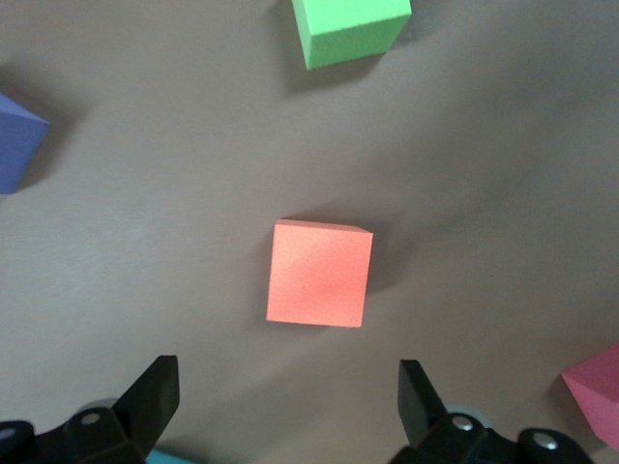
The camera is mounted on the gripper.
**Question:** For someone facing the camera, would it be right to tell them the orange block at x=319, y=274 is on their left compared to the purple block at x=14, y=140?
**Answer:** Yes.

**Question:** Printed on a clear overhead transparency and flipped over, which side of the purple block at x=14, y=140 would the orange block at x=319, y=274 show up on, left or right?
**Answer:** Left.

